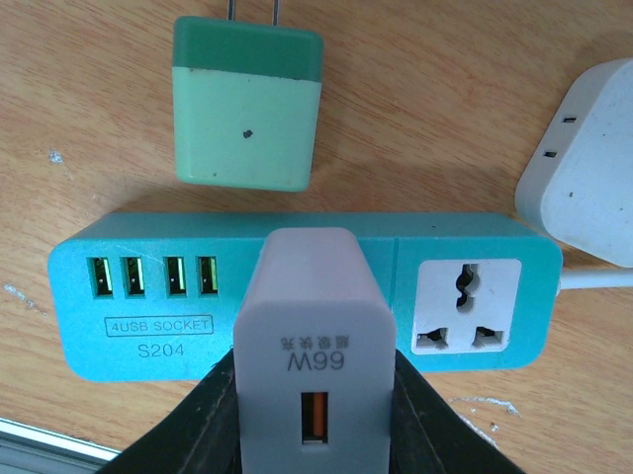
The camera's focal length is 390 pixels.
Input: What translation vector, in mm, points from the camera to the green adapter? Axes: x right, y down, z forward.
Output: (-18, -42, 104)
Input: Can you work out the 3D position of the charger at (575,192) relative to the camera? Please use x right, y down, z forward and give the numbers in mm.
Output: (89, -14, 131)
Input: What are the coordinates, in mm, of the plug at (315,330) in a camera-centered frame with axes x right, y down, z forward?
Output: (0, 16, 66)
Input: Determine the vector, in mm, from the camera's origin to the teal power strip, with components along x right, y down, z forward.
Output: (-49, 16, 115)
